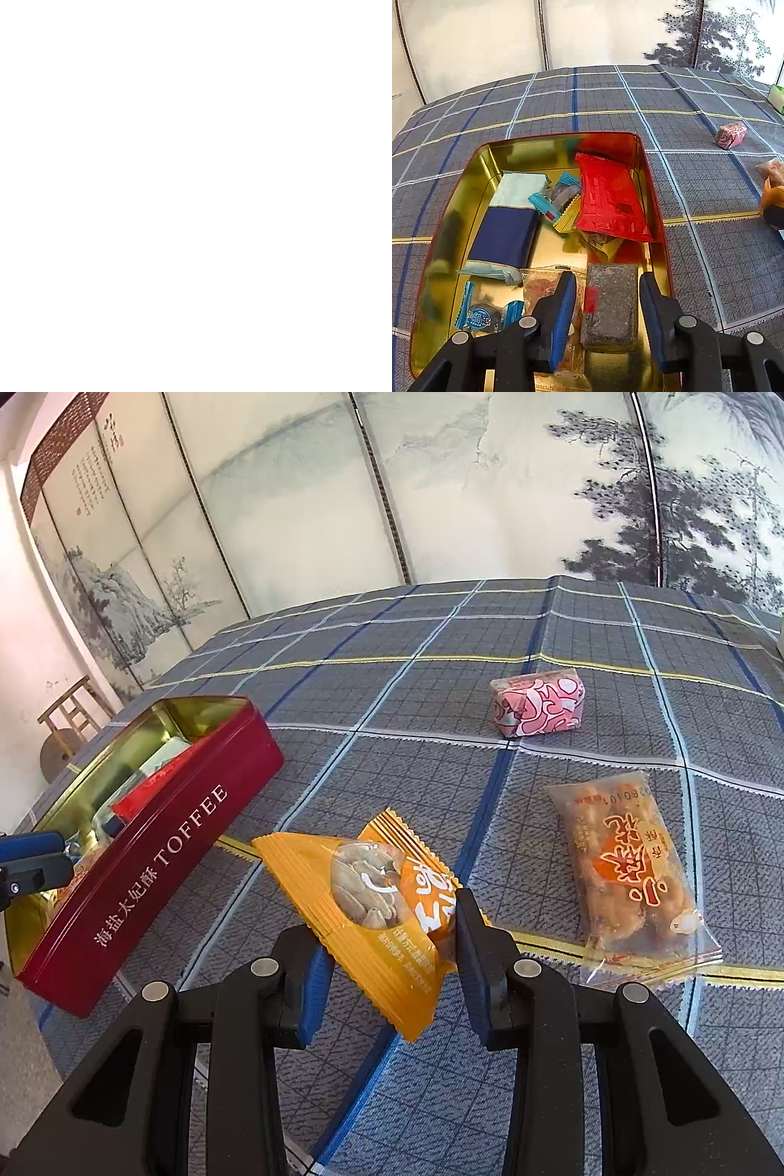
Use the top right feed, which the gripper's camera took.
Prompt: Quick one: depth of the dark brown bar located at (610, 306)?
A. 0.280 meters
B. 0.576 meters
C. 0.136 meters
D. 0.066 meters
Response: C. 0.136 meters

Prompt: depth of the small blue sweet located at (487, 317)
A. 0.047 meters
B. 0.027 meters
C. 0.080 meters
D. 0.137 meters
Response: D. 0.137 meters

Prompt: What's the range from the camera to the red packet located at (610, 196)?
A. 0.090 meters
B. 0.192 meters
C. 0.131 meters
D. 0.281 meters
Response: B. 0.192 meters

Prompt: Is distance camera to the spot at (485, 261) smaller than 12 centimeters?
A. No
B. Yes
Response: A. No

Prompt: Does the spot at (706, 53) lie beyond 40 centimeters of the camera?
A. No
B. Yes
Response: B. Yes

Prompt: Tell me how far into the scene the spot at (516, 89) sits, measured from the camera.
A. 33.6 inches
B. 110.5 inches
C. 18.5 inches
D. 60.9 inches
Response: C. 18.5 inches

